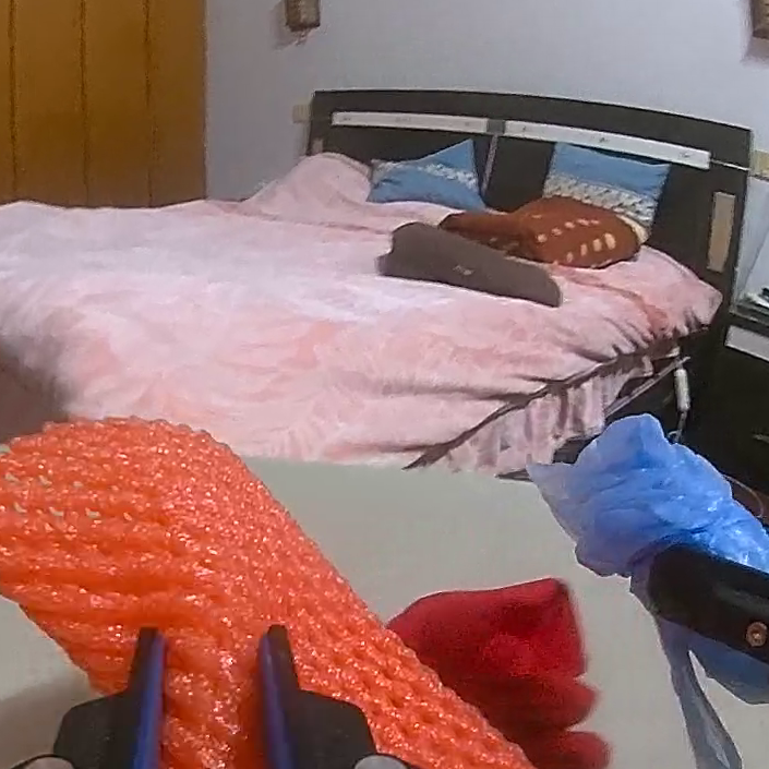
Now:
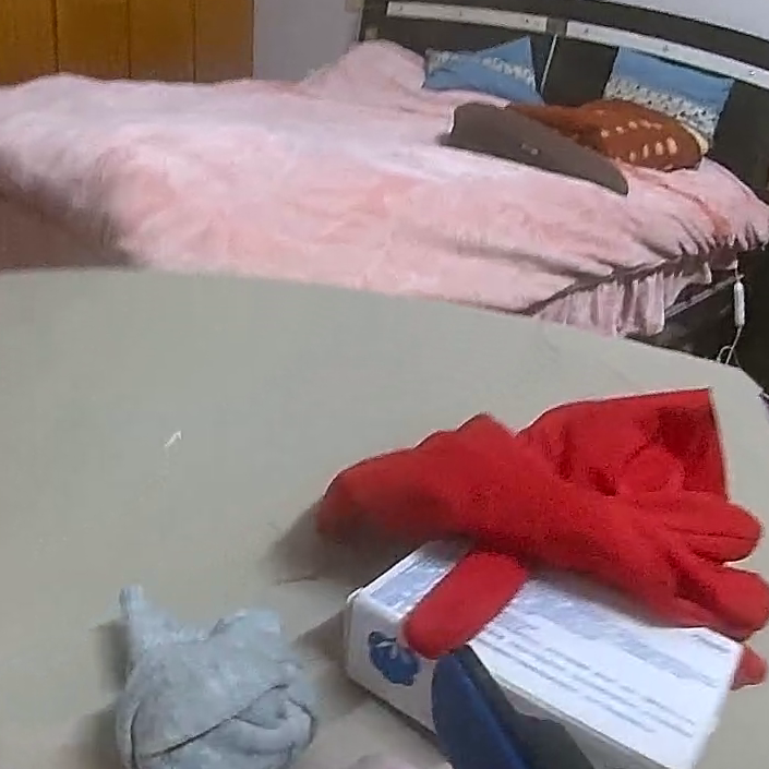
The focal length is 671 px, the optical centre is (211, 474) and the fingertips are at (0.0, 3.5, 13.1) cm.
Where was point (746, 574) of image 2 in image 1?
[585, 734]
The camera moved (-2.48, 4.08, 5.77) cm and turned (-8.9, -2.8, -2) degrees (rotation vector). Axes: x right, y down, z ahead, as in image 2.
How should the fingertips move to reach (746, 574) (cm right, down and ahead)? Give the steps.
In image 1: (585, 734)
Lens distortion: too large to triangulate
Depth by eye: about 15.8 cm
Right of the camera: about 16.8 cm
Down from the camera: about 3.1 cm
Offset = (right, down, depth) - fingertips = (16.8, 3.1, 15.8) - (0.0, 3.5, 13.1) = (16.8, -0.4, 2.7) cm
Between the fingers? no
